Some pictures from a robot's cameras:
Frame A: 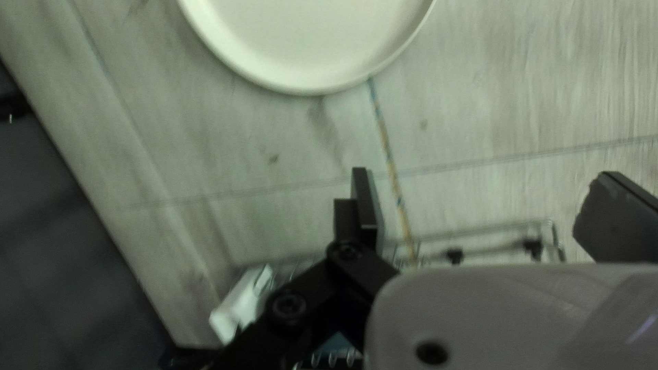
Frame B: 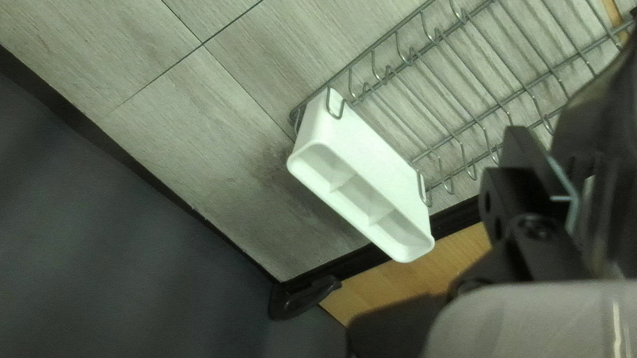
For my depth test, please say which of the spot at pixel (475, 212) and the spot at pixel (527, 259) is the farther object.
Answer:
spot at pixel (475, 212)
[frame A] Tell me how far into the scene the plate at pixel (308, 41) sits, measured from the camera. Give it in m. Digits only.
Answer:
0.352
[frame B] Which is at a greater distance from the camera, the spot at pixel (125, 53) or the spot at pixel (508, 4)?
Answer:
spot at pixel (125, 53)
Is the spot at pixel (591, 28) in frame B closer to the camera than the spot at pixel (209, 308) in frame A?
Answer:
Yes
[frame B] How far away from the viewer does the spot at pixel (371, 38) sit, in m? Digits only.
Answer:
0.461
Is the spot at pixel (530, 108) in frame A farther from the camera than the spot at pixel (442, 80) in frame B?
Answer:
No
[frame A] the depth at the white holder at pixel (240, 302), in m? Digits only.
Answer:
0.486
